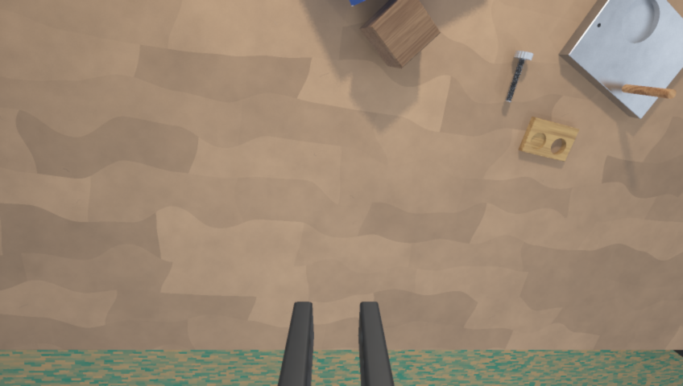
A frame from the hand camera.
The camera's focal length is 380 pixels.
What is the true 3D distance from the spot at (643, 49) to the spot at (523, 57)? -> about 15.6 cm
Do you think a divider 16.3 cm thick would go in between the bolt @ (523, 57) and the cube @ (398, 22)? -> no
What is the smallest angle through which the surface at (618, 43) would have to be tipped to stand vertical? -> about 90 degrees
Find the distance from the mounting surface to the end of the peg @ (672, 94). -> about 5.9 cm
